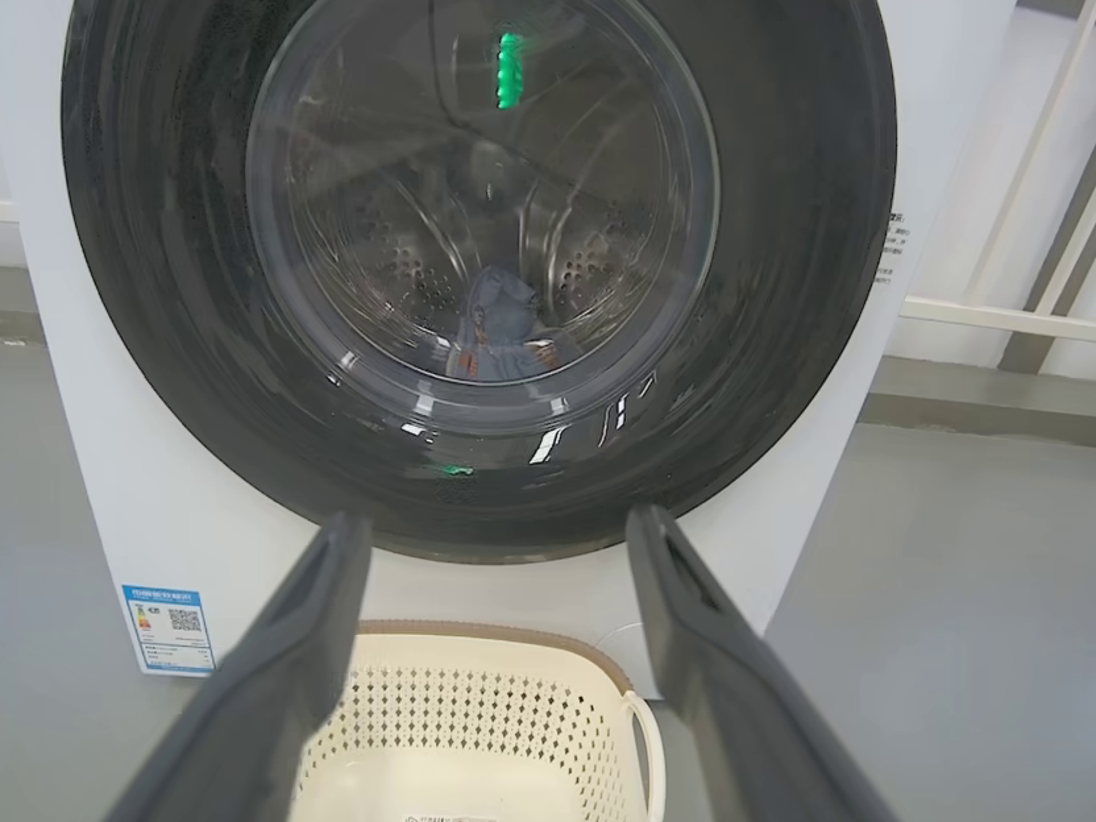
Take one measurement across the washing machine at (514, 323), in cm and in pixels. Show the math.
Real span ≈ 55.4 cm
Opposite edges: (44, 323), (892, 323)
Apparent span = 892 − 44 = 848 px
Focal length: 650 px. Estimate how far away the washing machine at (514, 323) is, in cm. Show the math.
Distance from the camera = focal length × real span ÷ apparent span = 650 × 55.4 ÷ 848 = 42.5 cm
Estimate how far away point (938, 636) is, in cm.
74.4
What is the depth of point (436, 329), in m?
0.459
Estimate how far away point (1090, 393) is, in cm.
127.5
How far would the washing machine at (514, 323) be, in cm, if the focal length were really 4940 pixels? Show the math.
Distance from the camera = focal length × real span ÷ apparent span = 4940 × 55.4 ÷ 848 = 322.7 cm
